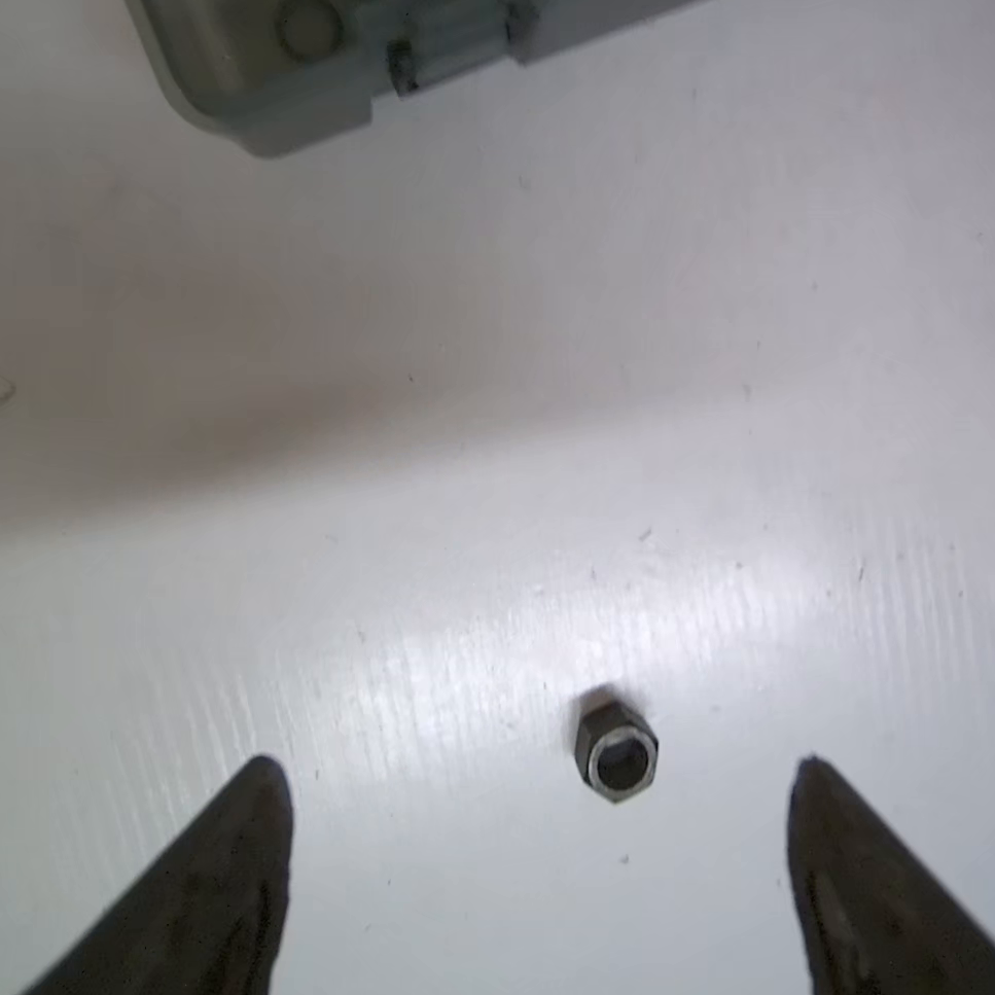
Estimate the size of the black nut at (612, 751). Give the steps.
Actual span ~ 2.1 cm
Edges: (580, 771), (650, 729)
Span in pixels = sqrt((650 - 580)**2 + (771 - 729)**2) = 82 px
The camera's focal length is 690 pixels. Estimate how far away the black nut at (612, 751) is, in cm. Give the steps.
Depth = focal length * actual span / span in pixels = 690 * 2.1 / 82 = 17.7 cm
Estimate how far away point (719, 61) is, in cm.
18.6
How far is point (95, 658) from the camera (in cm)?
16.9
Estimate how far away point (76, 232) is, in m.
0.160
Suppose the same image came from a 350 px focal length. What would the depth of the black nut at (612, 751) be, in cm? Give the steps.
Depth = focal length * actual span / span in pixels = 350 * 2.1 / 82 = 9.0 cm
